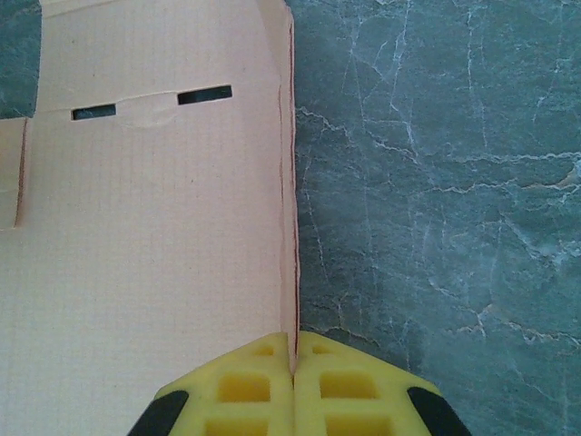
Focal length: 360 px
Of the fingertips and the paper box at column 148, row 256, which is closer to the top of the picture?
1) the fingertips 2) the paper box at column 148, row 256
2) the paper box at column 148, row 256
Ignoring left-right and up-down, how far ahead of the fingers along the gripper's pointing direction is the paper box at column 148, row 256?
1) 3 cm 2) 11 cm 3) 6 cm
1) 3 cm
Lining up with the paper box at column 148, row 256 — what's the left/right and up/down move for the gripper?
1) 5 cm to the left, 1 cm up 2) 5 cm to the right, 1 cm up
1) 5 cm to the left, 1 cm up
